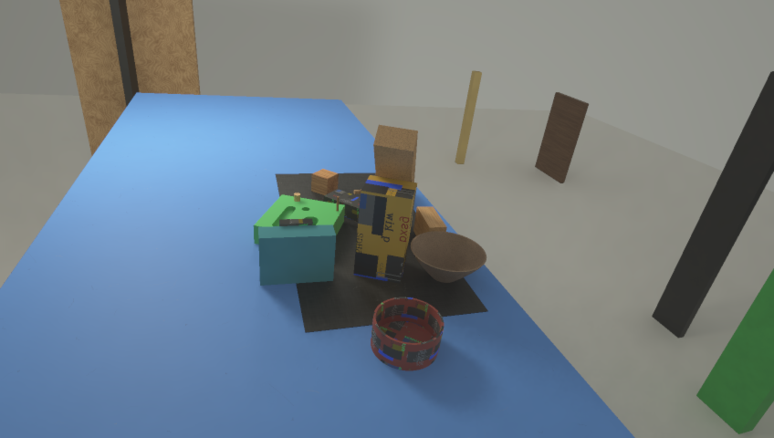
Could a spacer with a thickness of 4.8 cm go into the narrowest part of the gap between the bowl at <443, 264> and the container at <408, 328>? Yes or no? Yes.
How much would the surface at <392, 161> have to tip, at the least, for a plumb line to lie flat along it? About 37 deg.
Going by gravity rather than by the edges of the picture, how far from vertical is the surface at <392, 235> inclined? About 0 deg.
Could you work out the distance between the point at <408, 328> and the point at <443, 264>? About 16.4 cm.
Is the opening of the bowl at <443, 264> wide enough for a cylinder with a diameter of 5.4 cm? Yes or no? Yes.
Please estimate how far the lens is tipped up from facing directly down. About 63 deg.
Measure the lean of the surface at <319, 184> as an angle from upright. About 0 deg.
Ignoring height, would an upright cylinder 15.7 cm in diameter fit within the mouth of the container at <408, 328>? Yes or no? No.
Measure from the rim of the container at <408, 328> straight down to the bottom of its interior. About 3.6 cm.
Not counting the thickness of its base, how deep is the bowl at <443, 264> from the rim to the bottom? About 4.2 cm.
